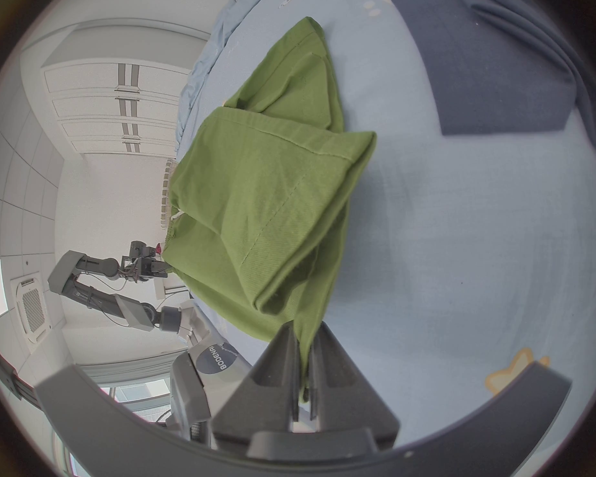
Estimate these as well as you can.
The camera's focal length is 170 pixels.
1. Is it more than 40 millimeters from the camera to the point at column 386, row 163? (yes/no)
Yes.
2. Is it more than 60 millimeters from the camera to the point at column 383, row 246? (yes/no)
Yes.
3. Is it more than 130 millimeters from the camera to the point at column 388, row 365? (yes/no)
No.
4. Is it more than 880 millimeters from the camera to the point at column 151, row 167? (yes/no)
Yes.
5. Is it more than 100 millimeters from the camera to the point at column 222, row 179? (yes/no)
Yes.
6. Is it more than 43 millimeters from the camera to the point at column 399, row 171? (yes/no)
Yes.
